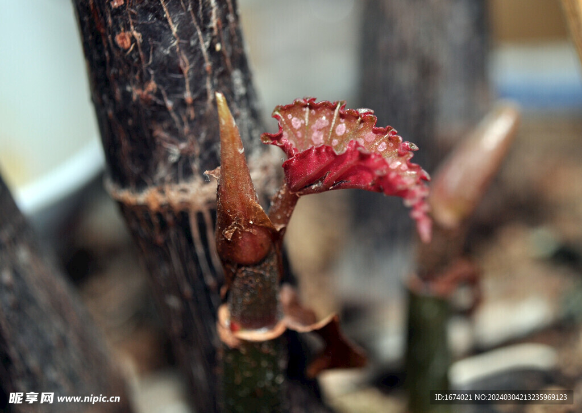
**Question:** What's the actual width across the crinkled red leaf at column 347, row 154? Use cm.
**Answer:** 1.1

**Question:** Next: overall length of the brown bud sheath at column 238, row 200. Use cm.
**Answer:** 2.1

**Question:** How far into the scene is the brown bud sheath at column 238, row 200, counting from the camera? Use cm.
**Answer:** 8.3

